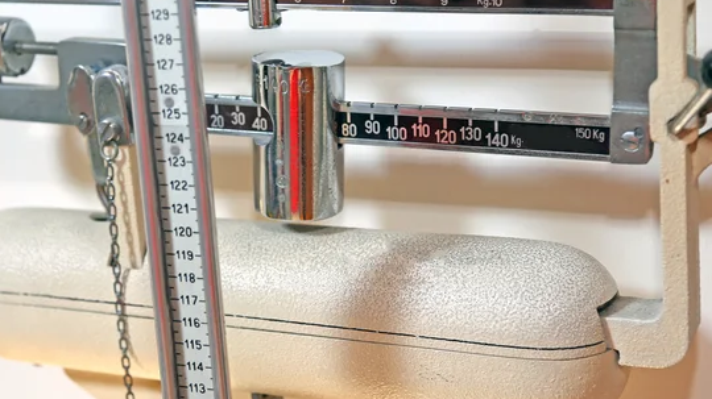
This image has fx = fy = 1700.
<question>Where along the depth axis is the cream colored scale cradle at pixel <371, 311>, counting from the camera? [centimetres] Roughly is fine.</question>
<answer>Depth: 78 centimetres.</answer>
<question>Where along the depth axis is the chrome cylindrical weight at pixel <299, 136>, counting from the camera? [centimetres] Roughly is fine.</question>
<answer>Depth: 79 centimetres.</answer>
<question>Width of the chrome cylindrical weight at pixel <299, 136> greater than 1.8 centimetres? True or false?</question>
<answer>true</answer>
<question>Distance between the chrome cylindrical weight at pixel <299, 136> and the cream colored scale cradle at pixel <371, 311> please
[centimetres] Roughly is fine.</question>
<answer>About 9 centimetres, straight-line.</answer>
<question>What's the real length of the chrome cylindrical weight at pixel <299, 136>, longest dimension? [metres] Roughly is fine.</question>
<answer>About 0.08 metres, I think.</answer>
